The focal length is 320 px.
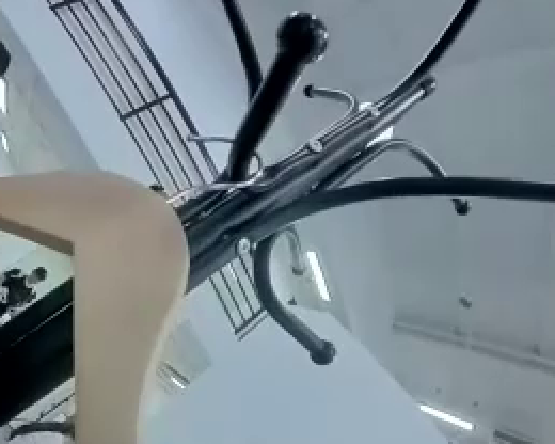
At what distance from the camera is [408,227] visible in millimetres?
4935

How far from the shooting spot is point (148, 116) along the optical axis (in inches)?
146.24

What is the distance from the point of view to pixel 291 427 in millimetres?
2439

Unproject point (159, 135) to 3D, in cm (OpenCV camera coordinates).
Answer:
(-135.4, -109.6, 378.8)

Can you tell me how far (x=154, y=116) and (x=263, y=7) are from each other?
224.7 centimetres

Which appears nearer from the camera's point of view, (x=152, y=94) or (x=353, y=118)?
(x=353, y=118)

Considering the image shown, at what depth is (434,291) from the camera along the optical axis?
518.0 centimetres

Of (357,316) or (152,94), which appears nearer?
(152,94)

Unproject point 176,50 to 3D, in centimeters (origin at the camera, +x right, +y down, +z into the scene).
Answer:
(-112.9, -226.5, 397.8)

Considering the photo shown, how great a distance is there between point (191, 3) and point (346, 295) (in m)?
5.12

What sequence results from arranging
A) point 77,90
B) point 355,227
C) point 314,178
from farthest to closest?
point 355,227 > point 77,90 > point 314,178

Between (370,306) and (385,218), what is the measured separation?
168.4cm

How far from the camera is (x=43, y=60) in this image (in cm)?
298.4

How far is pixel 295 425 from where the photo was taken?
2456mm

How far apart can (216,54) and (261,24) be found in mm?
791

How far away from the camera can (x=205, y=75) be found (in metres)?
4.24

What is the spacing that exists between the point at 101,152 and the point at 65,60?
1215 mm

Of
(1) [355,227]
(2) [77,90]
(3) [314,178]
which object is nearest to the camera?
(3) [314,178]

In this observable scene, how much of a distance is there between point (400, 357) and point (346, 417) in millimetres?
3831

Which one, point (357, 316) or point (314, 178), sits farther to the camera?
point (357, 316)

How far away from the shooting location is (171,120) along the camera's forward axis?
3.88 m

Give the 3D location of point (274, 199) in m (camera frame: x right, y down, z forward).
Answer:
(-0.002, -0.016, 0.238)

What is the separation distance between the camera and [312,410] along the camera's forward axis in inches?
101.27
